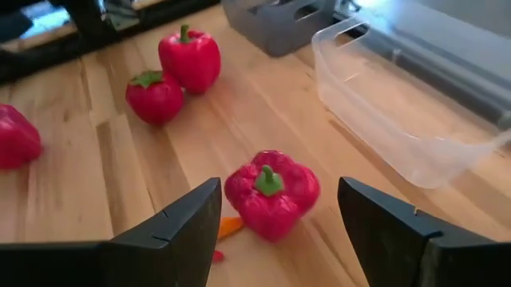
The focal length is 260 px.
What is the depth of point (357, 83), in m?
0.348
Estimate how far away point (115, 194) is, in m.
0.291
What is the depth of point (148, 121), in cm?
32.9
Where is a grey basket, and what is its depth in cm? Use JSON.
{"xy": [279, 24], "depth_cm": 35.8}
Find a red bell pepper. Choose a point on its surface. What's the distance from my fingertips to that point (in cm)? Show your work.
Where the fingertips would meet: pixel (285, 188), depth ≈ 10.9 cm
Red bell pepper: pixel (20, 138), depth ≈ 31.2 cm
Forward = object depth - fingertip depth = 31.2 - 10.9 = 20.3 cm
Right of the fingertips ≈ -30.3 cm
Down from the fingertips ≈ -2.6 cm
Total distance = sqrt(forward^2 + right^2 + down^2) = sqrt(20.3^2 + (-30.3)^2 + (-2.6)^2) = 36.6 cm
